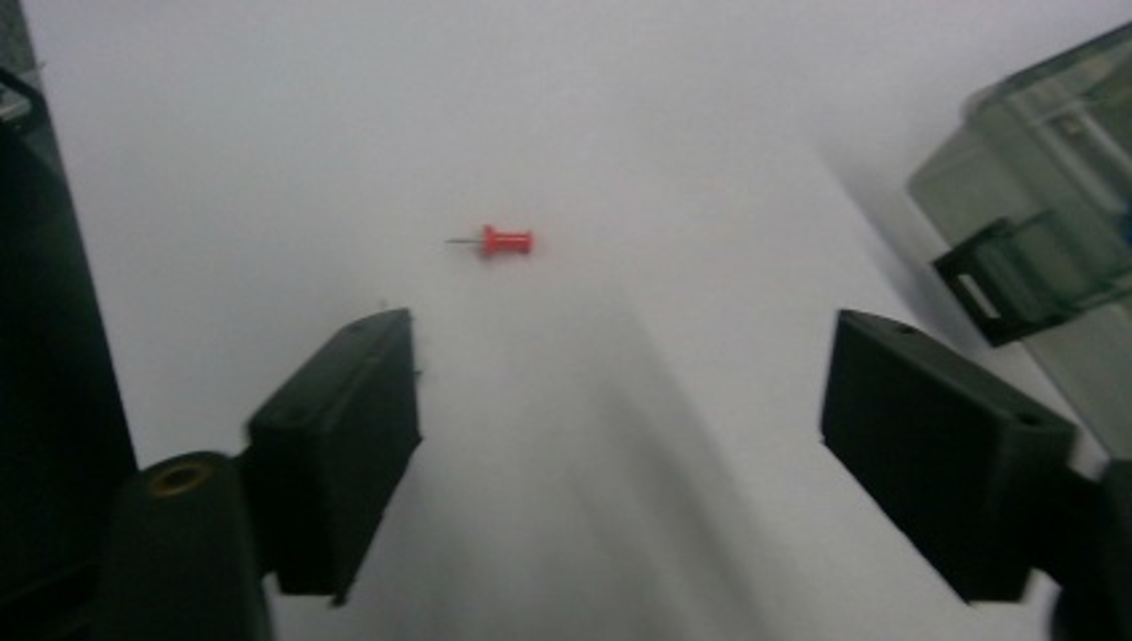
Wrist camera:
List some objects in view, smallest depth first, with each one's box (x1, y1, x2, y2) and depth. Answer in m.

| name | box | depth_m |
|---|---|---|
| clear plastic container | [910, 24, 1132, 457] | 0.124 |
| red push pin | [449, 224, 534, 256] | 0.158 |

